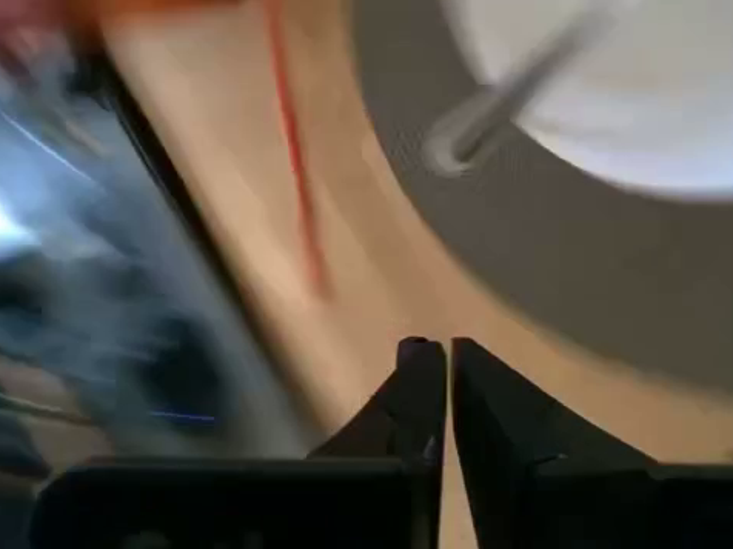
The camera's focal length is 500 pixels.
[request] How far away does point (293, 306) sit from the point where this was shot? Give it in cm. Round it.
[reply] 48
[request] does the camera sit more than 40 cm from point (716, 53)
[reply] No.
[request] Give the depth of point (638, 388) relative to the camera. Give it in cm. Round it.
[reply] 27
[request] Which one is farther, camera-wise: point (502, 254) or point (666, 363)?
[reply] point (502, 254)
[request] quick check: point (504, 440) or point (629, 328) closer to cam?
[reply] point (504, 440)
